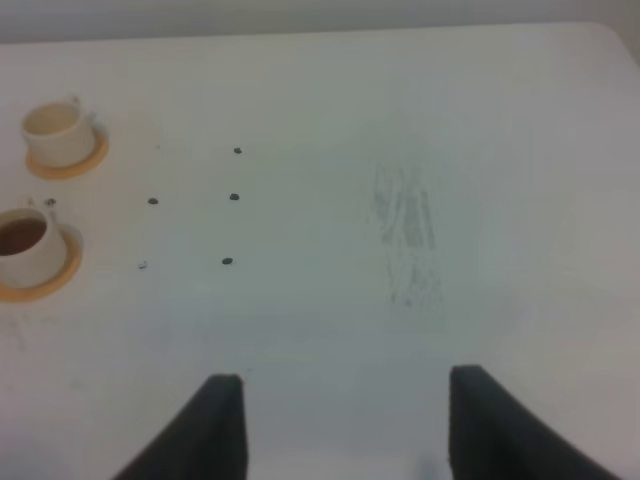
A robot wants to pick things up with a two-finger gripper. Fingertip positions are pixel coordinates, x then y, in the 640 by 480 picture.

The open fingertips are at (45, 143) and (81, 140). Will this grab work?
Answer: No

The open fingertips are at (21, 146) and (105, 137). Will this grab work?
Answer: Yes

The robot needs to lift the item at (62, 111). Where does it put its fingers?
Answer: [[18, 158], [106, 129]]

